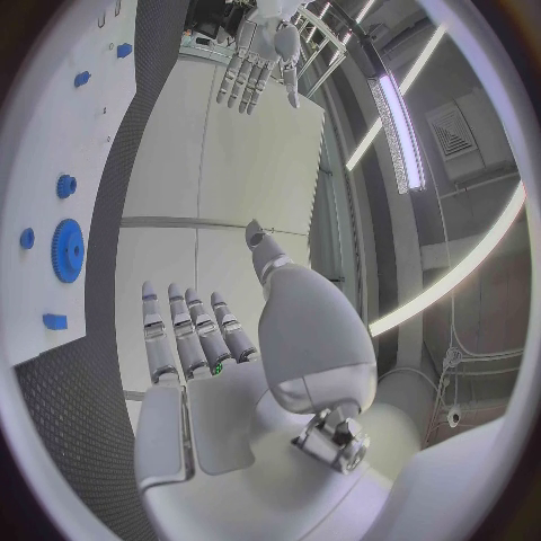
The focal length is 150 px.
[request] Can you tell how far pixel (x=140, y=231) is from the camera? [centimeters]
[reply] ~72.6 cm
